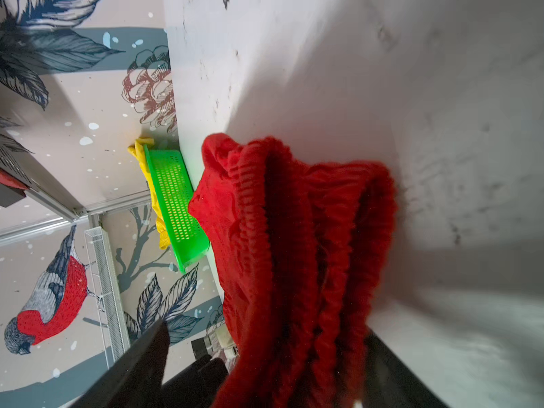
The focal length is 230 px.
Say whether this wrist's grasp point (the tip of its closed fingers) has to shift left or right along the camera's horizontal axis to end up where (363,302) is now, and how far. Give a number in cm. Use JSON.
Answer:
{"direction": "right", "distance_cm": 3.8}

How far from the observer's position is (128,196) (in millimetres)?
899

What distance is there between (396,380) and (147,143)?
759 millimetres

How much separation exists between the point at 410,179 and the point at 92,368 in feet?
3.408

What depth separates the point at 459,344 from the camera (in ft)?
0.285

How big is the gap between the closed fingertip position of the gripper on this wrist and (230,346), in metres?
0.659

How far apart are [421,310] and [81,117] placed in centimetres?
71.6

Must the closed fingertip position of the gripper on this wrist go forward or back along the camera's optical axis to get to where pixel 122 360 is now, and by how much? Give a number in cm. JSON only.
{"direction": "back", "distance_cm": 2.6}

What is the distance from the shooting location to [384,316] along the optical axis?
0.117 m

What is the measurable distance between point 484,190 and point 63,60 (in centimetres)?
62.5

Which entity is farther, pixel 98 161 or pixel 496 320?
pixel 98 161

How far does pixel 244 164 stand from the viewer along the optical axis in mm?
82

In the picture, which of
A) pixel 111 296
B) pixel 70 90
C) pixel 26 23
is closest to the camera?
pixel 26 23

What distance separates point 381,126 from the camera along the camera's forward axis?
8.8cm

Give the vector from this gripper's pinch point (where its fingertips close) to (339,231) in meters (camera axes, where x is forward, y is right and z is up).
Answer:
(-0.015, 0.030, 0.040)

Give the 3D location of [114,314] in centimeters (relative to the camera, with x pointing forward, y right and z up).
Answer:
(74.4, -53.1, -34.7)

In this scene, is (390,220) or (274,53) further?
(274,53)

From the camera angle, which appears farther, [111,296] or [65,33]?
[111,296]

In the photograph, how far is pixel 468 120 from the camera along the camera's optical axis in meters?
0.066

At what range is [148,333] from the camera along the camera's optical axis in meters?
0.081

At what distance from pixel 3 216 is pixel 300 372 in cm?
106.5

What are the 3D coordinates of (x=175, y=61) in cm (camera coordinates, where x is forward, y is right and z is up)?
(39.1, -17.1, 23.7)

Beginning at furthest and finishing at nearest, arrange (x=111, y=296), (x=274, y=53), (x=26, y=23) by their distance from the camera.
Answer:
1. (x=111, y=296)
2. (x=26, y=23)
3. (x=274, y=53)

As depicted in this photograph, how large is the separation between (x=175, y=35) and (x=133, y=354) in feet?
1.359

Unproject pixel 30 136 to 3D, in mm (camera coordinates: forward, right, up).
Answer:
(510, -578, 151)

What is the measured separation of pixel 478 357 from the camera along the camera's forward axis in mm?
83

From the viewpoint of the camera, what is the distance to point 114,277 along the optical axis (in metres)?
0.765
